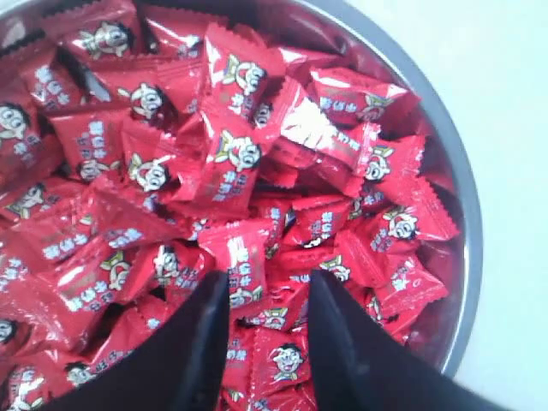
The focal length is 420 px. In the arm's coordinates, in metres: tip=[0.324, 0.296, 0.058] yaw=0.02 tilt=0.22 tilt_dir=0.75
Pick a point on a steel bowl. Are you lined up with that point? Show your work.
Steel bowl: at (320, 25)
Going straight down, the gripper lands at: (252, 251)
Offset right in the picture: about 0.025 m
Offset up in the picture: about 0.082 m
Picture right, in the arm's axes = (cos(yaw), sin(yaw)) = (cos(0.02), sin(0.02)) = (1.000, 0.020)
Picture up, in the arm's axes = (-sin(yaw), cos(yaw)) = (-0.020, 1.000)
Move = offset right * picture right + offset up * picture up = 0.025 * (1.000, 0.020) + 0.082 * (-0.020, 1.000) = (0.023, 0.083) m
Goal = tip + move = (0.324, 0.296) + (0.023, 0.083) = (0.347, 0.379) m
Distance to move = sqrt(0.023^2 + 0.083^2) = 0.086 m
Lined up (within 0.02 m)? 0.086 >= 0.02, so no
